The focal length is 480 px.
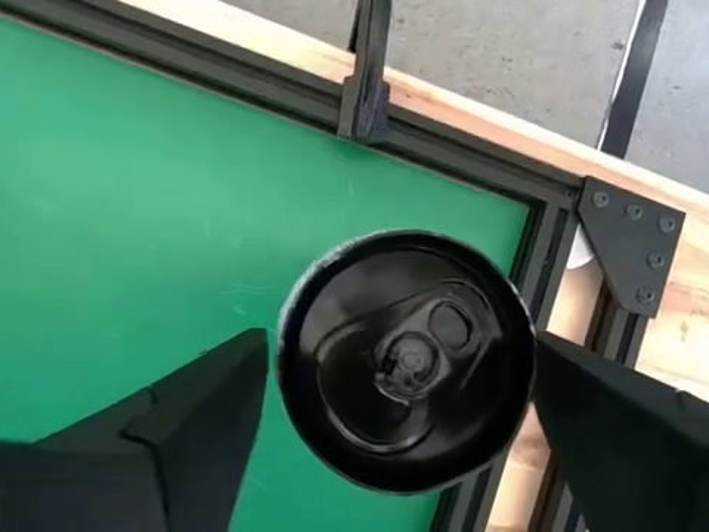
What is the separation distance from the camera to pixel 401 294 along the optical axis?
0.102 meters

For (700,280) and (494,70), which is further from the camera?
(494,70)

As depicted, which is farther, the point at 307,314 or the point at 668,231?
the point at 668,231

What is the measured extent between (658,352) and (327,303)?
25.2 centimetres

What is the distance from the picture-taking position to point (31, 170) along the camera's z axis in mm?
228

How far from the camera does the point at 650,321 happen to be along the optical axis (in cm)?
27.3

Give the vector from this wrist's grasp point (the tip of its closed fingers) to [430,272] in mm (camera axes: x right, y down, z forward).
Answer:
(6, -18, -6)

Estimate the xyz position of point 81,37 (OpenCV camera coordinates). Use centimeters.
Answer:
(-13.2, -11.0, 23.0)

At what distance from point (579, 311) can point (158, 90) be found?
0.817 ft

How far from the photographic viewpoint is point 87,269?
0.230 m

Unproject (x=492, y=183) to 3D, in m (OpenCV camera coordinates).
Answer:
(0.072, -0.043, 0.250)

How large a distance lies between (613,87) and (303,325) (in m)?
1.257

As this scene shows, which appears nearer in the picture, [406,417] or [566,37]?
[406,417]

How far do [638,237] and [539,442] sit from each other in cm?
12.4

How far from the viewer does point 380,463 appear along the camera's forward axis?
9.9 centimetres

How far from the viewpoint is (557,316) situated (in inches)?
10.36

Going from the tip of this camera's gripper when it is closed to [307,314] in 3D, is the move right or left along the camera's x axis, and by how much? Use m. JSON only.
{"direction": "left", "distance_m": 0.021}

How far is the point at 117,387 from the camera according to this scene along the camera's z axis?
0.756ft

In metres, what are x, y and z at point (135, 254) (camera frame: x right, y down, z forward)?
(-0.107, -0.005, 0.233)

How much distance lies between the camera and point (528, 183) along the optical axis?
0.249m

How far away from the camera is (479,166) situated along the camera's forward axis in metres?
0.246

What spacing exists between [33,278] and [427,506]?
0.747 ft

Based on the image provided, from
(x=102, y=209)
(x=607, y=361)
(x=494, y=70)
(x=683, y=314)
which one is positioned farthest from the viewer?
(x=494, y=70)

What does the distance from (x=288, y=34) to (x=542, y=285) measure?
0.183 metres

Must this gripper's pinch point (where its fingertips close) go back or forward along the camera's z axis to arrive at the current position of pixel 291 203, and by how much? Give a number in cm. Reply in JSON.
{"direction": "forward", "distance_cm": 13.3}

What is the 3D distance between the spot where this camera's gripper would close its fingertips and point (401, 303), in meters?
0.015

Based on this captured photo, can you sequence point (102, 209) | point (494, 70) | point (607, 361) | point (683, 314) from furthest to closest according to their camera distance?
1. point (494, 70)
2. point (683, 314)
3. point (102, 209)
4. point (607, 361)
